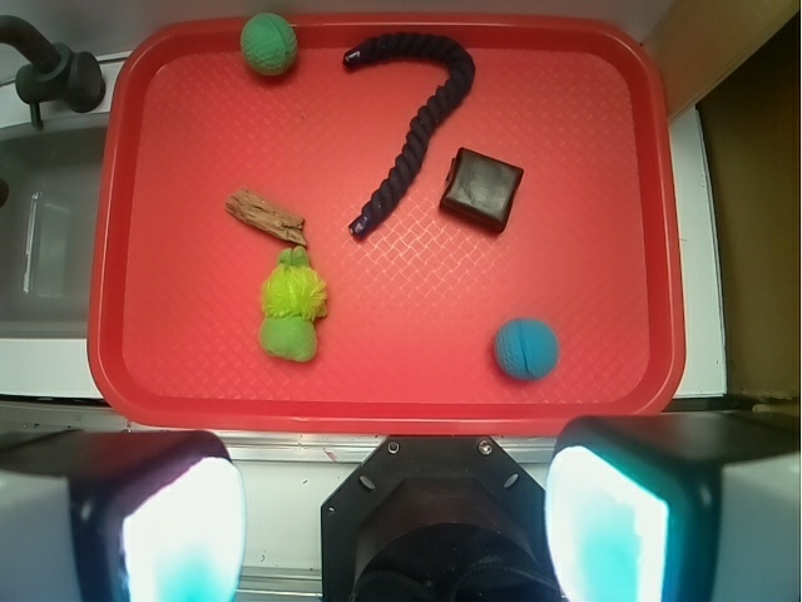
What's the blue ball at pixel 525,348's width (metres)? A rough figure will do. 0.04 metres
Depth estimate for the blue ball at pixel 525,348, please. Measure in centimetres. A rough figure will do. 25 centimetres
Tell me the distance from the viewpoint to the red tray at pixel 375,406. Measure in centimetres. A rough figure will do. 27 centimetres
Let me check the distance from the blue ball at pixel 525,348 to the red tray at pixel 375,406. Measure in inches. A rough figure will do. 4 inches
